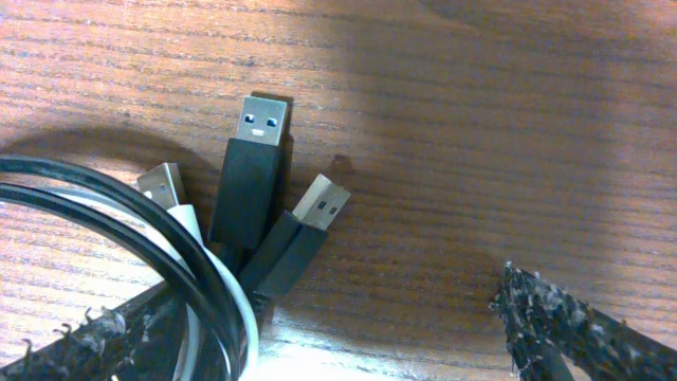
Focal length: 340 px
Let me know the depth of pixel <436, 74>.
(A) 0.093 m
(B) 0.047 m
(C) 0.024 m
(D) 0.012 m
(A) 0.093 m
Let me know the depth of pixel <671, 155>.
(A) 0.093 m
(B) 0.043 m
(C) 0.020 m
(A) 0.093 m
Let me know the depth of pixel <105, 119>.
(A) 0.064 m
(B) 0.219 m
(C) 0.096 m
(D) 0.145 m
(C) 0.096 m
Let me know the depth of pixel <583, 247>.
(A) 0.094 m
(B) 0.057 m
(A) 0.094 m
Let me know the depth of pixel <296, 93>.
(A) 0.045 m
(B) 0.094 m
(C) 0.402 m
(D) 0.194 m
(B) 0.094 m
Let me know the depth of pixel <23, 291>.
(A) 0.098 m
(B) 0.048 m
(A) 0.098 m
